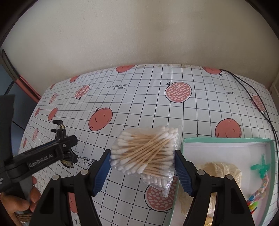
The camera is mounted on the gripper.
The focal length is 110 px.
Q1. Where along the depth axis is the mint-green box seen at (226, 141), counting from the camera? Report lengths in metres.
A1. 0.144m

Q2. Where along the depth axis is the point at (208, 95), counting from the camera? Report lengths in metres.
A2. 0.214m

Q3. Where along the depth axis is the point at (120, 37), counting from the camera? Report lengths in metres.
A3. 0.266m

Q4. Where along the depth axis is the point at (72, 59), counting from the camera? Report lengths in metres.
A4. 0.348m

